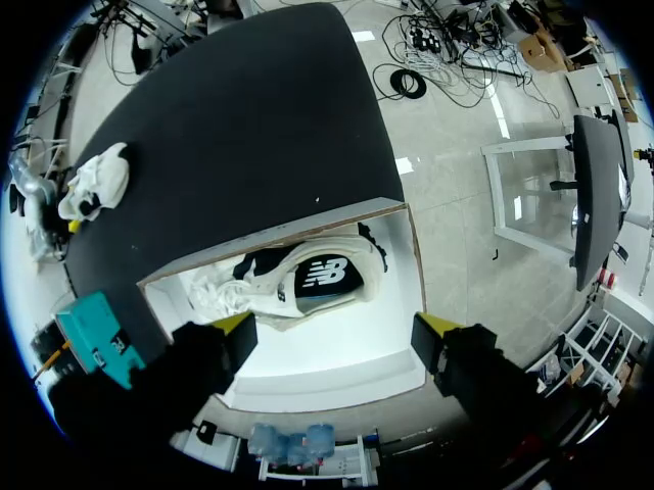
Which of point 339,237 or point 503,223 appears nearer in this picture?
point 339,237

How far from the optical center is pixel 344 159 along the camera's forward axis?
0.921 feet

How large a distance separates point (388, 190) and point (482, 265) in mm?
1306

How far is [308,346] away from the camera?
350 mm

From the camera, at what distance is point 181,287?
316mm

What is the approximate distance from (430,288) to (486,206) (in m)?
0.633

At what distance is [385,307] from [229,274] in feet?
0.797

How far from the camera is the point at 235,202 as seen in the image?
0.957ft

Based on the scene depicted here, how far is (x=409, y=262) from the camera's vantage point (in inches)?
9.17

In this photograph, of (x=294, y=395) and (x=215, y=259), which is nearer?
(x=215, y=259)

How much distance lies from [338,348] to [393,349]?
4.15 inches

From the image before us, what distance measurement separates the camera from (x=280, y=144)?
0.899ft

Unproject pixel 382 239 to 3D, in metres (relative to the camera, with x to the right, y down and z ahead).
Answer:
(0.074, -0.002, 0.305)

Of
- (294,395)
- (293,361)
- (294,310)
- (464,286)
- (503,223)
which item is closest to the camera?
(294,310)

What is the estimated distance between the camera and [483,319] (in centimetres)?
129.0

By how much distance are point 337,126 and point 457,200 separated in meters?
1.073

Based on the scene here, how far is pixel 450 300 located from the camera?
1.226m

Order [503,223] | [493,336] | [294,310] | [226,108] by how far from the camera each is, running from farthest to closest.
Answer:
1. [503,223]
2. [226,108]
3. [294,310]
4. [493,336]

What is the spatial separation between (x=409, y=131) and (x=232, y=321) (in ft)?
3.849

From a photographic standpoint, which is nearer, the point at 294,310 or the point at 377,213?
the point at 377,213

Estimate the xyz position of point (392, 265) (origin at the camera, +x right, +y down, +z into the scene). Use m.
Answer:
(0.093, 0.038, 0.316)

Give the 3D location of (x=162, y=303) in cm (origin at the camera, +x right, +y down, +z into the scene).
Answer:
(-26.9, 10.1, 25.5)

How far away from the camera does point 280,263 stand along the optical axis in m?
0.210
